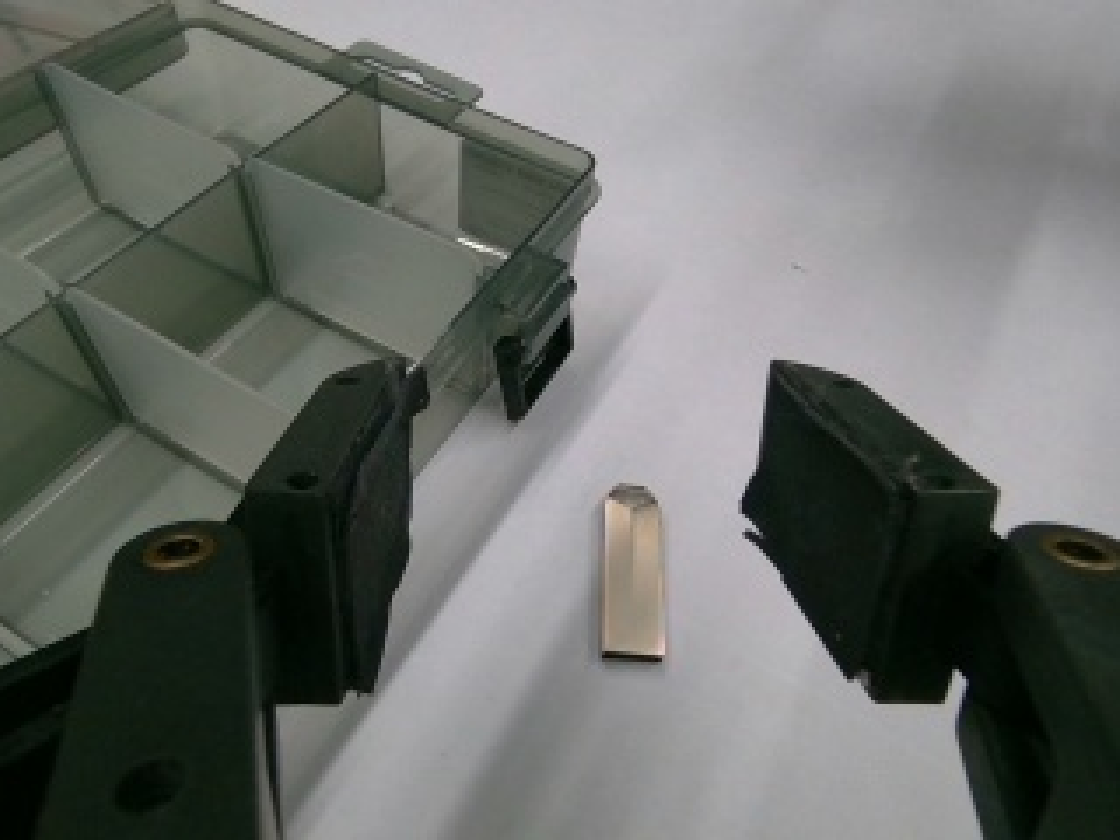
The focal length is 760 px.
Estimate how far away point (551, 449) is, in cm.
17.9
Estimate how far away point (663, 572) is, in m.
0.16
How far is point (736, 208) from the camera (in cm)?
24.0
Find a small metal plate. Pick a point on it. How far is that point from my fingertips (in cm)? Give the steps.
Where the fingertips would meet: pixel (607, 433), depth ≈ 11.2 cm
Small metal plate: pixel (635, 635), depth ≈ 15.0 cm
Ahead = object depth - fingertip depth = 15.0 - 11.2 = 3.8 cm
Right of the fingertips ≈ 0.9 cm
Down from the fingertips ≈ 4.0 cm
Total distance = √(ahead² + right² + down²) = √(3.8² + 0.9² + 4.0²) = 5.6 cm
